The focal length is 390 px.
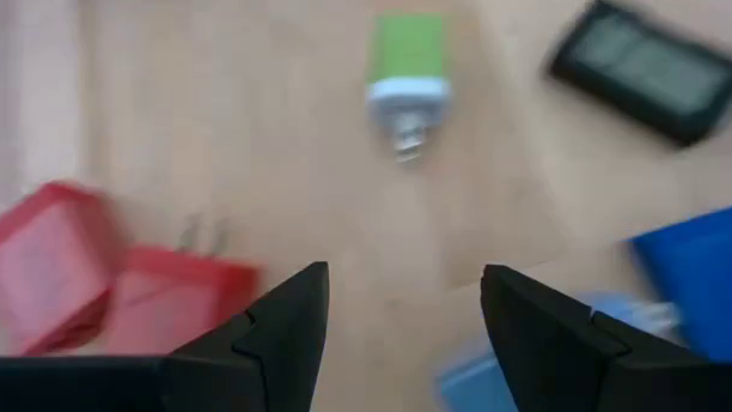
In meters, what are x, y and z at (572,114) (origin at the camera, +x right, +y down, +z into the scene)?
(0.081, -0.036, 0.150)

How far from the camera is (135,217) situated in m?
0.170

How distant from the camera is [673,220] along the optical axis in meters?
0.136

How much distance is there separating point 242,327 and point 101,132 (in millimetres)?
167

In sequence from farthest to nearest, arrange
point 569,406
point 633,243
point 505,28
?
point 505,28, point 633,243, point 569,406

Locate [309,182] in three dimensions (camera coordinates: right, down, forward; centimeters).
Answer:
(-2.4, -1.0, 16.1)

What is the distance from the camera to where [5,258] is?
0.479 feet

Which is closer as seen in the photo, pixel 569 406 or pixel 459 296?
pixel 569 406

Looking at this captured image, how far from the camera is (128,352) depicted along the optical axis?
129 millimetres

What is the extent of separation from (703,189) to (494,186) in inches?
2.87

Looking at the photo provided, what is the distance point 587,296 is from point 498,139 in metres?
0.066

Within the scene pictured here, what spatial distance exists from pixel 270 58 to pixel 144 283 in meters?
0.110

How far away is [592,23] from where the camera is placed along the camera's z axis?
5.63 inches

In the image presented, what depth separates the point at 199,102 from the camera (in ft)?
0.585

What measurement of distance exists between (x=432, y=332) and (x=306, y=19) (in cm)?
14.8

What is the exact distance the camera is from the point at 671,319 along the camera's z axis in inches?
4.82

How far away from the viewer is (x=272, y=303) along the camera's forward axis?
0.077 meters

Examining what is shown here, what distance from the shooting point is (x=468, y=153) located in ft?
0.503

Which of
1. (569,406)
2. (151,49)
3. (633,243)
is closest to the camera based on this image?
(569,406)

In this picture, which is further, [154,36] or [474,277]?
[154,36]

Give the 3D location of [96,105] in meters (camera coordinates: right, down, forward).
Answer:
(-0.132, -0.049, 0.187)

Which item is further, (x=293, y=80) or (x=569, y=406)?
(x=293, y=80)

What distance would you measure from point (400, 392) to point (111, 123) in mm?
177
